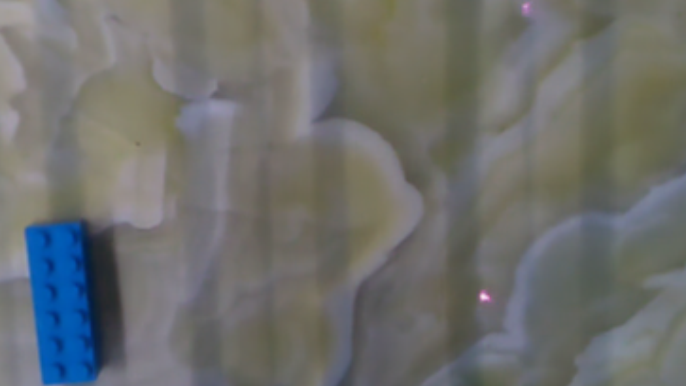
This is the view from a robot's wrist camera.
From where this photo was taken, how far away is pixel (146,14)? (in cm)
24.7
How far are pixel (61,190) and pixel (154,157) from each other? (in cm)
3.0
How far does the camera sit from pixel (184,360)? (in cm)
25.9
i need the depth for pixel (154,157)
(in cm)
25.2
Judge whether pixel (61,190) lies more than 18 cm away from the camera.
Yes.
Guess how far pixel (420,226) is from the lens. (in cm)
26.3
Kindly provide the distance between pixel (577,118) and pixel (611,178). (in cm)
2.1
